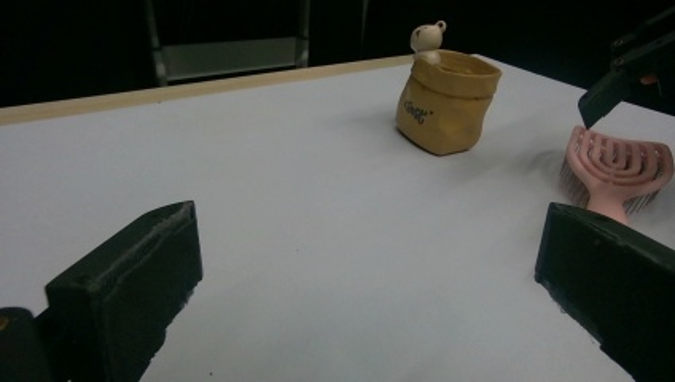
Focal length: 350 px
### Is the spot at pixel (449,144) nearer to the camera than the spot at pixel (642,128), or the other way round? Format: JSON
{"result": "spot at pixel (449,144)"}

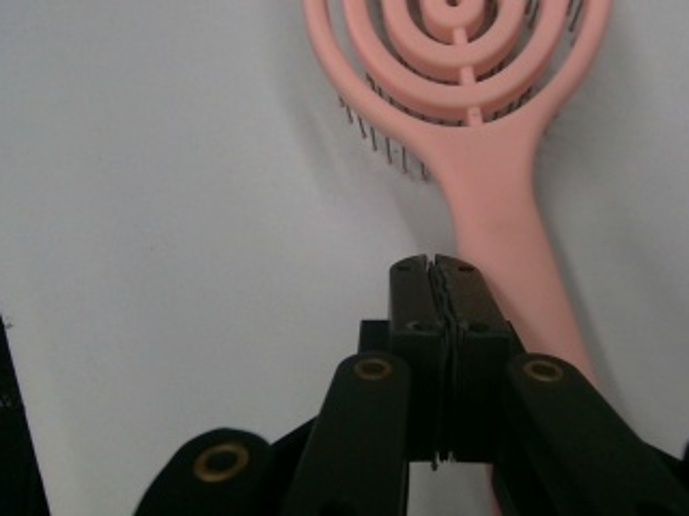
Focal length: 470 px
### Is the spot at pixel (218,274) nearer to the camera than the spot at pixel (489,123), or the other way round? Format: JSON
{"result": "spot at pixel (489,123)"}

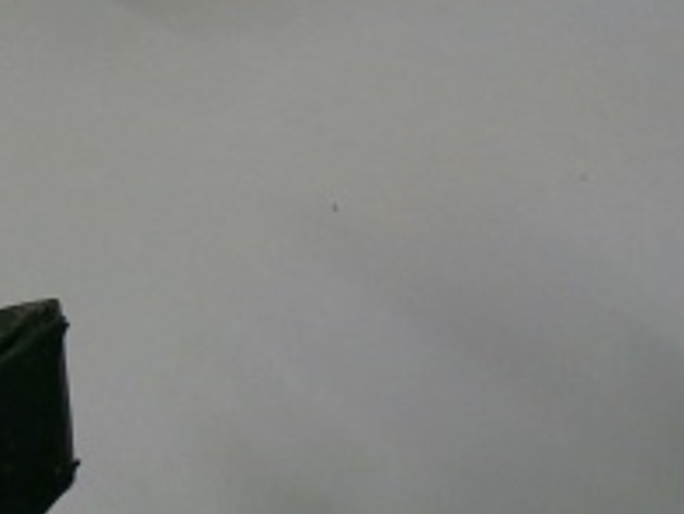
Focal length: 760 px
### Is the spot at pixel (19,352) nearer to the camera than the spot at pixel (519,39), or the other way round? Format: JSON
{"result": "spot at pixel (19,352)"}

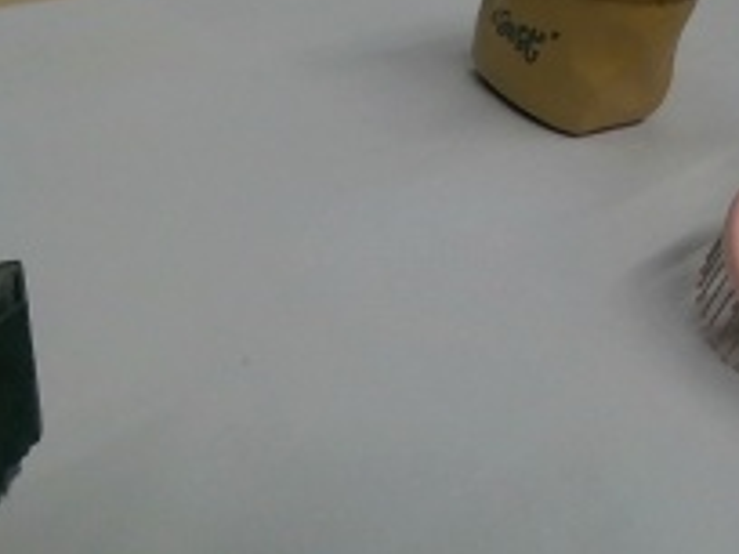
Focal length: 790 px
### Is the spot at pixel (650,338) nearer to the camera than the spot at pixel (498,103), or the other way round? Format: JSON
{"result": "spot at pixel (650,338)"}

